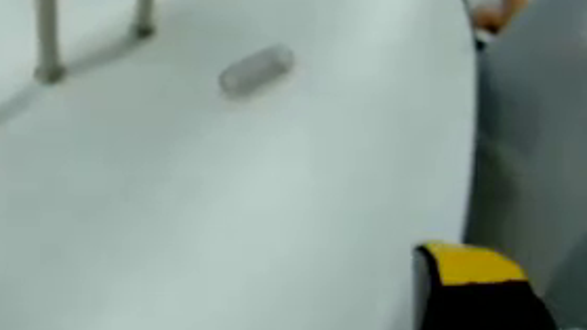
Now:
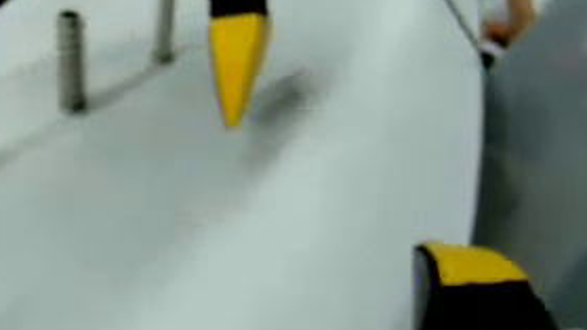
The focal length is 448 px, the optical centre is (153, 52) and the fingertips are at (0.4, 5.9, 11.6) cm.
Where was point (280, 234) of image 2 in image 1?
[266, 217]
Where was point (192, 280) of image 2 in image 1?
[171, 262]
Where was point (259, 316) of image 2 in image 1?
[245, 302]
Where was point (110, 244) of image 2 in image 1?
[83, 218]
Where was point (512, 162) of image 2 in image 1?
[505, 153]
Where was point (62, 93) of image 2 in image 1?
[38, 62]
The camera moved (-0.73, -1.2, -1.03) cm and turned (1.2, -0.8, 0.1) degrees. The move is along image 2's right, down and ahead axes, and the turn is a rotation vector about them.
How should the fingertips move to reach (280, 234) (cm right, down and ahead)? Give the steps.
Same point in image 1: (266, 217)
Lens distortion: too large to triangulate
Depth by eye ~ 17.8 cm
Right of the camera ~ 5.5 cm
Down from the camera ~ 7.9 cm
Offset = (right, down, depth) - fingertips = (5.5, 7.9, 17.8) - (0.4, 5.9, 11.6) = (5.1, 2.0, 6.2) cm
Is that point where the fingertips would close? no
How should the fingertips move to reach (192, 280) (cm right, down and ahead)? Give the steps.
Same point in image 1: (171, 262)
Lens distortion: too large to triangulate
Depth by eye ~ 15.6 cm
Right of the camera ~ 1.5 cm
Down from the camera ~ 8.8 cm
Offset = (right, down, depth) - fingertips = (1.5, 8.8, 15.6) - (0.4, 5.9, 11.6) = (1.1, 2.9, 4.0) cm
Is that point where the fingertips would close? no
